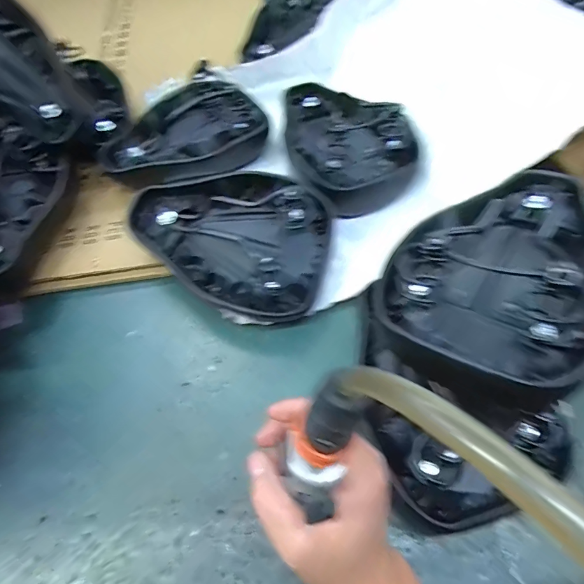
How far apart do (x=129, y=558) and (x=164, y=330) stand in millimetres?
260

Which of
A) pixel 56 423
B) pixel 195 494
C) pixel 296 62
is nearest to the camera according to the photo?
pixel 195 494

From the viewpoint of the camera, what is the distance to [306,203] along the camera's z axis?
18.46 inches

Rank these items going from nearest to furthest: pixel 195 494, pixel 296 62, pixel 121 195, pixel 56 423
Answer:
pixel 195 494 < pixel 56 423 < pixel 121 195 < pixel 296 62

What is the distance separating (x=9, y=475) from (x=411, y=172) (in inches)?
25.16

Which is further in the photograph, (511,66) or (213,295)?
(511,66)

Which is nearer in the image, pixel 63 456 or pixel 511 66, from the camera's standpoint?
pixel 63 456

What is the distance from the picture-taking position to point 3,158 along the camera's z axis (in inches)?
22.43

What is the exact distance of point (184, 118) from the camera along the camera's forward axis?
64.7 centimetres

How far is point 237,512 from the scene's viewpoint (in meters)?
0.417

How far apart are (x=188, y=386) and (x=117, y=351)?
0.111 metres

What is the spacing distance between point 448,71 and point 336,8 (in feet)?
0.873

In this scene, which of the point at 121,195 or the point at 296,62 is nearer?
the point at 121,195

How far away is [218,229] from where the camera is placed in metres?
0.539

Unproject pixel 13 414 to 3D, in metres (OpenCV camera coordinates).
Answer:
(-0.341, 0.150, 0.479)

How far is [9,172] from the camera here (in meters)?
0.578

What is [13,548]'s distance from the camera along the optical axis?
413mm

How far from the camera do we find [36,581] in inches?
15.57

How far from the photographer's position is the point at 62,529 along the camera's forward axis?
41.9cm

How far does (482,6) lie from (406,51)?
0.152 meters

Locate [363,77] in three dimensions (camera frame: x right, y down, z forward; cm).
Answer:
(14.1, -42.1, 77.7)

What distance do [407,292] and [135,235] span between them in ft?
1.234

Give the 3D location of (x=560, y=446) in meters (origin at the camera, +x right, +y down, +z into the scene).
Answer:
(0.250, 0.144, 0.366)
